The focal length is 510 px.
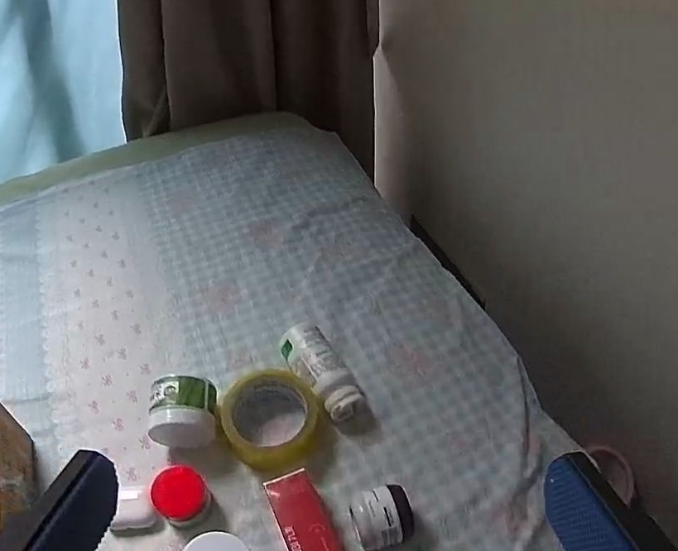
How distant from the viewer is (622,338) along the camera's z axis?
0.566 m

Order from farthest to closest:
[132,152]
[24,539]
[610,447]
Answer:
[132,152], [610,447], [24,539]

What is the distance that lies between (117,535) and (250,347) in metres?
0.260

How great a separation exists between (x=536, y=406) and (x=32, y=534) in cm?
55.5

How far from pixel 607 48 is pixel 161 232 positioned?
0.637m

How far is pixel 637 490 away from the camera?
56.6cm

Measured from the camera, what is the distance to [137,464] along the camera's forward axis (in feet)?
1.560

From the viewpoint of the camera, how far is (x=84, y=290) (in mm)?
630

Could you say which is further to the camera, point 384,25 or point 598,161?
point 384,25

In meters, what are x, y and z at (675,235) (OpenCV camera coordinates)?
(0.362, -0.050, 0.460)

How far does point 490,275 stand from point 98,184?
0.674 m

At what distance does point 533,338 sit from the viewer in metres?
0.745

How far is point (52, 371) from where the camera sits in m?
0.543

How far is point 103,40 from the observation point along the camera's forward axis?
91.2cm

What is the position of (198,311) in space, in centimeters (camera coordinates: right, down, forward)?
(-17.4, 4.3, 61.1)

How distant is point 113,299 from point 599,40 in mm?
680

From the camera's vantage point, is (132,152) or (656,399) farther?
(132,152)

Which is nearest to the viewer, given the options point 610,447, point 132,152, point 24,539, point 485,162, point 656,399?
point 24,539

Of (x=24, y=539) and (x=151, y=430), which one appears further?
(x=151, y=430)

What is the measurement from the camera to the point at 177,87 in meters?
0.860

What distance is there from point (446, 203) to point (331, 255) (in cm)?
30.2

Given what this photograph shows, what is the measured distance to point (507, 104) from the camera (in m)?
0.662

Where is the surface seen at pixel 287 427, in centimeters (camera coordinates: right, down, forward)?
(-5.4, 15.9, 51.3)
